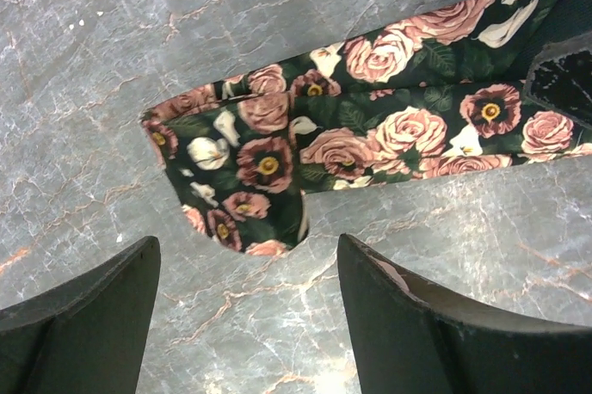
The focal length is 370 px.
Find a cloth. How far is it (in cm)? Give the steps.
Position in the image: (386, 108)
Opposite edges: (355, 37), (400, 180)
Span in pixels = sqrt((400 - 355)**2 + (180 - 37)**2) = 150 px
True span ~ 7.2 cm
Depth = focal length * true span / span in pixels = 370 * 7.2 / 150 = 17.8 cm
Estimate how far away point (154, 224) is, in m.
0.234
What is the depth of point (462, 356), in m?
0.061
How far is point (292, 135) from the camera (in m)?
0.149
